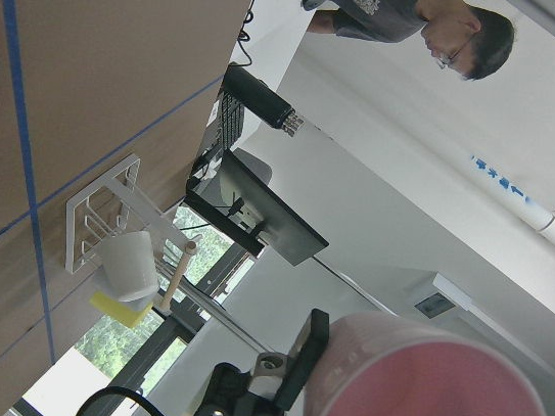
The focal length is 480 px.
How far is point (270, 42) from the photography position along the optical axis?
1273 millimetres

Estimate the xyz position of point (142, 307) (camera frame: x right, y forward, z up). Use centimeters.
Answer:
(-21.0, 74.1, -15.4)

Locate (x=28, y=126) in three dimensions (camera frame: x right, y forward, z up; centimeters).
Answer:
(-24.5, 46.4, 8.0)

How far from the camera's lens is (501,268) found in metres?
2.406

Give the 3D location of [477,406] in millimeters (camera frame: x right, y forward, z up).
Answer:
(81, 193, -80)

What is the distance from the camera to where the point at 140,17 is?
0.499 metres

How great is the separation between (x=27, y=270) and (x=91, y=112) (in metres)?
0.291

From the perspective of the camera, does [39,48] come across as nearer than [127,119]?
Yes

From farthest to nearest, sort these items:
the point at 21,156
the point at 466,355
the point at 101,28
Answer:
the point at 21,156 → the point at 101,28 → the point at 466,355

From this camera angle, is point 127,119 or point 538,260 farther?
point 538,260

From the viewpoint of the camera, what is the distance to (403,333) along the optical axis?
0.544 ft

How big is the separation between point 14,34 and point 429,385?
0.382 m

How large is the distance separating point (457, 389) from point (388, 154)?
2424 millimetres

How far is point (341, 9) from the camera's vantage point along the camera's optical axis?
1.749 metres

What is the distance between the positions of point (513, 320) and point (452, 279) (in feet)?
1.245

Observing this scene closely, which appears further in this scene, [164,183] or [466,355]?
[164,183]

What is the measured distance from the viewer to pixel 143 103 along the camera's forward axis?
64.3 centimetres

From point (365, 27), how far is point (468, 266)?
1.419 meters

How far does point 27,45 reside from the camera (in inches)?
15.32

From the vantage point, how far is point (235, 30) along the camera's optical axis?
28.94 inches

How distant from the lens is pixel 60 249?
747 millimetres

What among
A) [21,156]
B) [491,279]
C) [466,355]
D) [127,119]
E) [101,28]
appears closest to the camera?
[466,355]

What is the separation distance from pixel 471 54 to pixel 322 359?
1.548 meters
